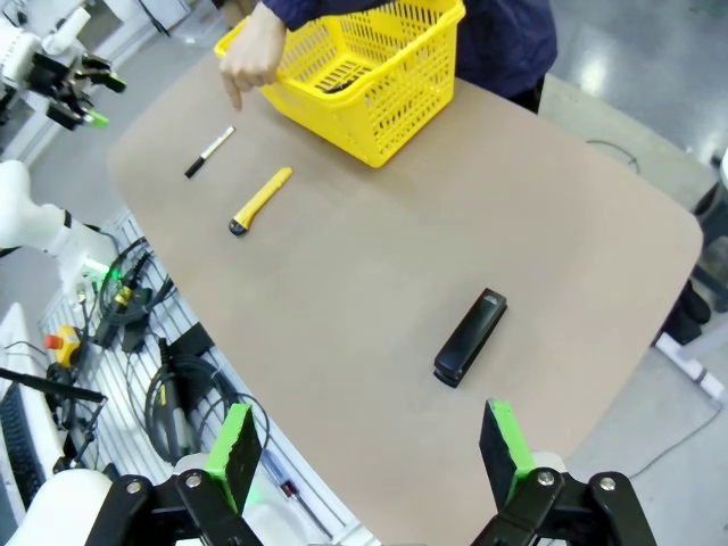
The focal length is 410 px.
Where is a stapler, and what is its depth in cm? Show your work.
Location: (469, 337)
Opposite edges: (456, 328), (482, 345)
Size in the image = √((482 − 456)² + (345 − 328)²) = 31 px
Actual size ≈ 3.4 cm
Depth = focal length × actual size ÷ size in the image = 410 × 3.4 ÷ 31 = 45.0 cm
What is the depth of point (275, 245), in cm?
67.4
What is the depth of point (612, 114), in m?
1.399
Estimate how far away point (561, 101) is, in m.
1.517
